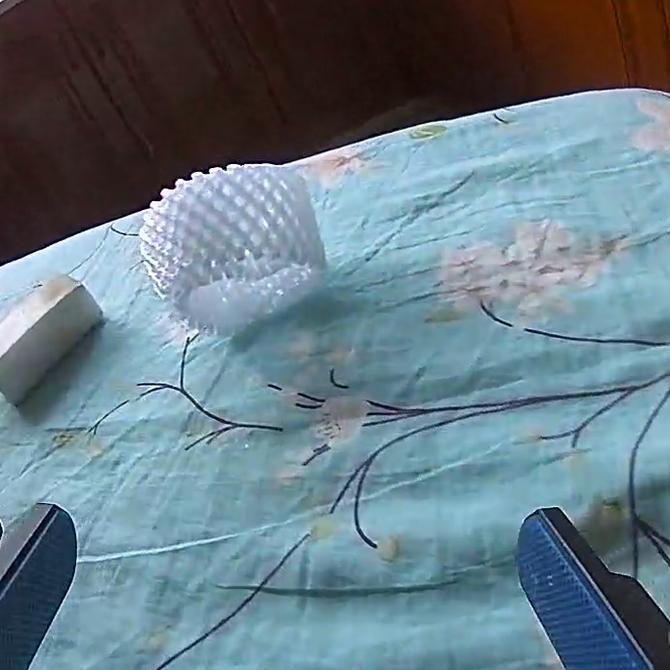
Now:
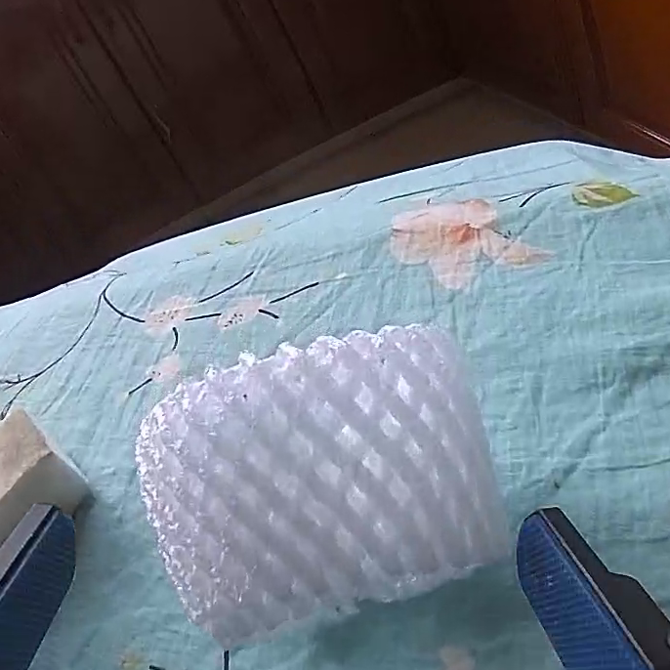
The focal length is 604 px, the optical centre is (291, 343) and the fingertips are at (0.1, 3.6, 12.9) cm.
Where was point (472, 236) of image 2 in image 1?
[344, 162]
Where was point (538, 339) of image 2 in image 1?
[370, 201]
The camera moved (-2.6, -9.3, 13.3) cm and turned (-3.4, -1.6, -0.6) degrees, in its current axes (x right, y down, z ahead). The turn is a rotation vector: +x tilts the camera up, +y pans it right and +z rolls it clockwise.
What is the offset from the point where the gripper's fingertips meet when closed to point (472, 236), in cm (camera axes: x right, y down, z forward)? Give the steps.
Match in image 1: (344, 162)
Lens distortion: small
With the camera's turn undone = (344, 162) rotated by (3.4, 1.6, 0.6) degrees = (364, 122)
Parallax in y = 122 - 236 = -114 px
Pixels from centre = 122 - 343 = -221 px
Depth = (focal length · move down - pixels from centre · move ahead) / parallax = (604 · (-9.3) - (-221) · 13.3) / (-114) = (-5617.2 - (-2939.3)) / (-114) = -2677.9 / (-114) = 23.5 cm
Right of the camera ≈ 7.3 cm
Down from the camera ≈ -4.3 cm
Offset = (right, down, depth) - fingertips = (7.3, -4.3, 23.5) - (0.1, 3.6, 12.9) = (7.2, -7.9, 10.6) cm
Between the fingers? no
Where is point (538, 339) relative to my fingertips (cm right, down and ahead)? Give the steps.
Match in image 1: (370, 201)
Lens distortion: large, but it has little effect on this depth
With the camera's turn undone = (370, 201) rotated by (3.4, 1.6, 0.6) degrees = (390, 163)
Parallax in y = 163 - 339 = -176 px
Pixels from centre = 163 - 343 = -180 px
Depth = (focal length · move down - pixels from centre · move ahead) / parallax = (604 · (-9.3) - (-180) · 13.3) / (-176) = (-5617.2 - (-2394)) / (-176) = -3223.2 / (-176) = 18.3 cm
Right of the camera ≈ 8.0 cm
Down from the camera ≈ -0.1 cm
Offset = (right, down, depth) - fingertips = (8.0, -0.1, 18.3) - (0.1, 3.6, 12.9) = (7.9, -3.7, 5.4) cm
Between the fingers? no
